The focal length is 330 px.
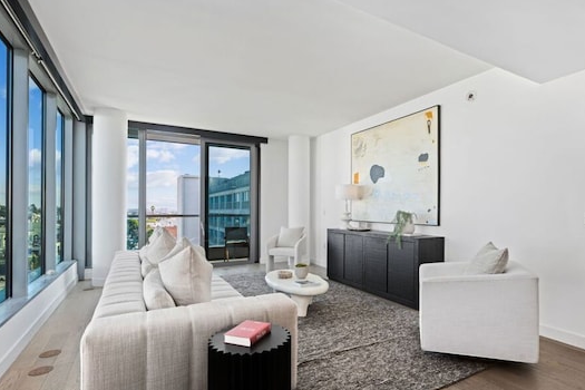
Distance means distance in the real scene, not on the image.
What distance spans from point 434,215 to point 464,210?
1.39 feet

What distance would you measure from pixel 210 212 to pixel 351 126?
10.3 feet

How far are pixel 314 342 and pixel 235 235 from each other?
4358 millimetres

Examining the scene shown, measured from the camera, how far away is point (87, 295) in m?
4.58

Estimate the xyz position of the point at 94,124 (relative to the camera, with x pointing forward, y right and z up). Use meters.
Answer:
(5.27, -2.95, 1.05)

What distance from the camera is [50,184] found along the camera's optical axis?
4.33m

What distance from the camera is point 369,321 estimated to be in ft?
10.8

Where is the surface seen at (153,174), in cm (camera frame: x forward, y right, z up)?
(638, -255, 37)

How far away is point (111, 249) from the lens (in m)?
5.14

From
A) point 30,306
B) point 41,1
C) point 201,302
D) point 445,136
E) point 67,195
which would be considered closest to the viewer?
point 201,302

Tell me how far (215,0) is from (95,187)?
3.81 m

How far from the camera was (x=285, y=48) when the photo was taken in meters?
3.11

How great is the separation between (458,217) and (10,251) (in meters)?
4.51

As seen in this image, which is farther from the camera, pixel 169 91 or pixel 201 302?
pixel 169 91

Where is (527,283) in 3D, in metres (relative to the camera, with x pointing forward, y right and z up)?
(2.20, 1.66, -0.62)

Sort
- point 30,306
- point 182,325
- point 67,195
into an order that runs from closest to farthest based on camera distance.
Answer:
point 182,325, point 30,306, point 67,195

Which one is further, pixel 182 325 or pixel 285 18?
pixel 285 18

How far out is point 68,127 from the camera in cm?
550

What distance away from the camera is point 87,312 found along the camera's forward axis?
3873 millimetres

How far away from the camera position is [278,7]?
8.20 feet

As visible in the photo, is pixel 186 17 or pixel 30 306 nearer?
pixel 186 17

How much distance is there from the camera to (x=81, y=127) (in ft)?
18.9

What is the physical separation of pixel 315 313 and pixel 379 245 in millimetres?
1296
